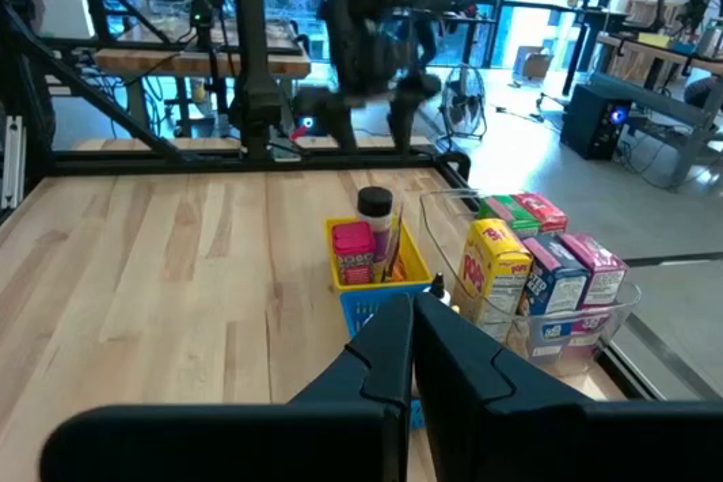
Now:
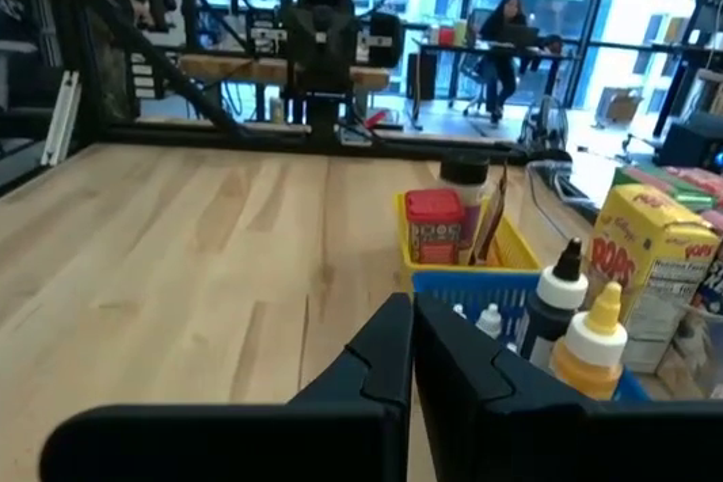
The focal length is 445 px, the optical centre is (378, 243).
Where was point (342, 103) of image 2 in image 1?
[271, 125]
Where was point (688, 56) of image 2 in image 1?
[588, 18]
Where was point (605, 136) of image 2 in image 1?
[521, 95]
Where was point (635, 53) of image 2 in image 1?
[547, 11]
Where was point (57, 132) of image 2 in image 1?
[12, 175]
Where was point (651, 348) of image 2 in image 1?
[501, 326]
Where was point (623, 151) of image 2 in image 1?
[537, 110]
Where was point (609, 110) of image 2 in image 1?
[524, 68]
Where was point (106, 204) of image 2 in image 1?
[79, 244]
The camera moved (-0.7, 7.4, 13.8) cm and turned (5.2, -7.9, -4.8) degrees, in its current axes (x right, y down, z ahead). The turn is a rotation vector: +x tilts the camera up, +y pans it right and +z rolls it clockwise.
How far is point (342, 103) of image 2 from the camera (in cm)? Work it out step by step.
In image 1: (271, 125)
Lens distortion: small
With the camera's turn undone = (271, 125) rotated by (-5.2, 7.9, 4.8) degrees = (344, 164)
Shift in y = 164 - 103 = 61 px
Pixels from centre = 164 - 243 = -79 px
Depth = (focal length * move down - pixels from centre * move ahead) / shift = (445 * 7.4 - (-79) * 13.8) / 61 = (3293 - (-1090.2)) / 61 = 4383.2 / 61 = 71.9 cm
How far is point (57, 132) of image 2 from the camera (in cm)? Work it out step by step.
In image 1: (12, 175)
Lens distortion: small
With the camera's turn undone = (12, 175) rotated by (-5.2, 7.9, 4.8) degrees = (113, 196)
Shift in y = 196 - 132 = 64 px
Pixels from centre = 196 - 243 = -47 px
Depth = (focal length * move down - pixels from centre * move ahead) / shift = (445 * 7.4 - (-47) * 13.8) / 64 = (3293 - (-648.6)) / 64 = 3941.6 / 64 = 61.6 cm
